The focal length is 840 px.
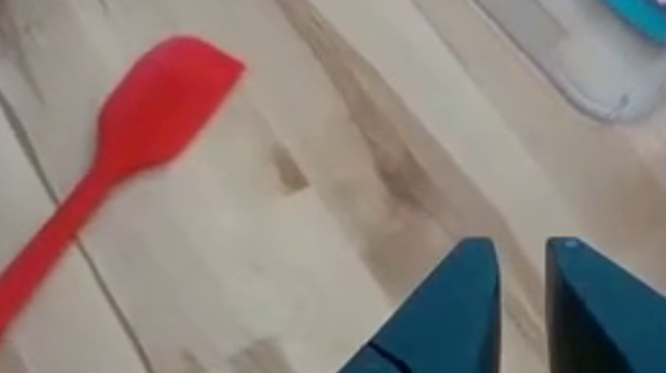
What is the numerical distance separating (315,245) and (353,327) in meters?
0.036

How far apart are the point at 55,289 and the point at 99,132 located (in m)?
0.064

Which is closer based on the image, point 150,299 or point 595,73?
point 150,299

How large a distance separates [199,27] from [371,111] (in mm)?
84

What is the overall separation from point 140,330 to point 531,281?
150mm

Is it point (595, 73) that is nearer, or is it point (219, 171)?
point (219, 171)

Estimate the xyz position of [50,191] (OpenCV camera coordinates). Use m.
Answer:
(-0.107, 0.001, 0.340)

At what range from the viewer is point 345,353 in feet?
1.051

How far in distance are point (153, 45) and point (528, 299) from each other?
0.191 m

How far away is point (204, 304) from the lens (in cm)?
32.5

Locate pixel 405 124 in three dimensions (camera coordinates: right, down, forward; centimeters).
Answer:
(3.2, -2.7, 36.1)

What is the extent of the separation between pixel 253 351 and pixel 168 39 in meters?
0.139

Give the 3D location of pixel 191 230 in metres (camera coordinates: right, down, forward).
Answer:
(-0.053, 0.016, 0.337)

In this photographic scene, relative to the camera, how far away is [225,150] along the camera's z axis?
13.82 inches

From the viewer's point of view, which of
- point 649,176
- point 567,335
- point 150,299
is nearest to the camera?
point 567,335

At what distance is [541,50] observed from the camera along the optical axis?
38.0 centimetres

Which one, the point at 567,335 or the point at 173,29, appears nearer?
the point at 567,335

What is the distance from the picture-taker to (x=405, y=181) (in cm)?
35.0

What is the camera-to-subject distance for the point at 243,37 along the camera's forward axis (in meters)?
0.374

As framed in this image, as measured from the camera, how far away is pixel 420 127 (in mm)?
361

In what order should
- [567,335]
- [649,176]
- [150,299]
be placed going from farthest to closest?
[649,176] → [150,299] → [567,335]

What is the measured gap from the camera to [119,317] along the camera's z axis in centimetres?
32.2

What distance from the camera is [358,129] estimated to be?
35.8cm
